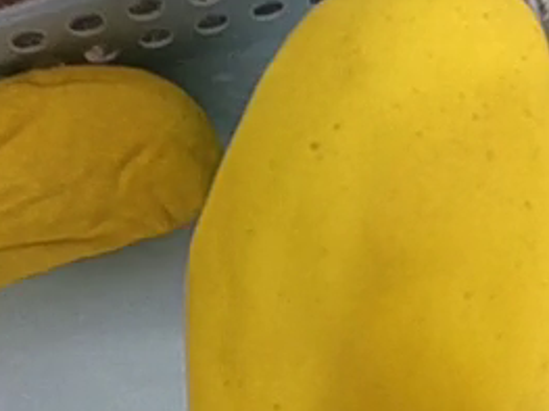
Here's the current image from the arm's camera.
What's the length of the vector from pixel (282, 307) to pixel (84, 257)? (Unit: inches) approx 4.0 inches
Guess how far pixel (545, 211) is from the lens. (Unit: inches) Looks like 3.0 inches.
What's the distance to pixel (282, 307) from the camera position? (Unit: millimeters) Estimated at 79 millimeters.
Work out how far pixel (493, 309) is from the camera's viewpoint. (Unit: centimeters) Roughly 7.5 centimeters from the viewpoint.
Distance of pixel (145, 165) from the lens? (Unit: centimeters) Maybe 15.8 centimeters.
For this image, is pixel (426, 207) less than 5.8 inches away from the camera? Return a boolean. True
